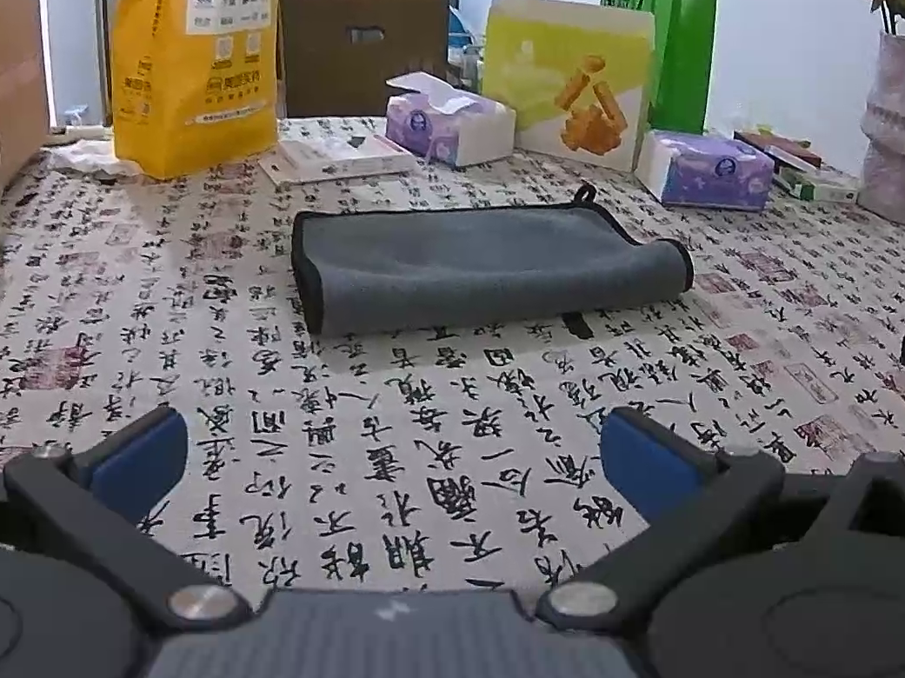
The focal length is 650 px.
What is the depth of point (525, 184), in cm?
70.3
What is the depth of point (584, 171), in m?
0.754
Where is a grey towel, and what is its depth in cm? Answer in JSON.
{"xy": [372, 272], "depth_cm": 43.8}
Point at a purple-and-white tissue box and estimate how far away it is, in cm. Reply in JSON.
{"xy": [454, 127], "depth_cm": 71.9}
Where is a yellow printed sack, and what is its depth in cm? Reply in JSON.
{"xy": [198, 5], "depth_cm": 61.3}
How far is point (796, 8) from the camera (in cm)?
94.3
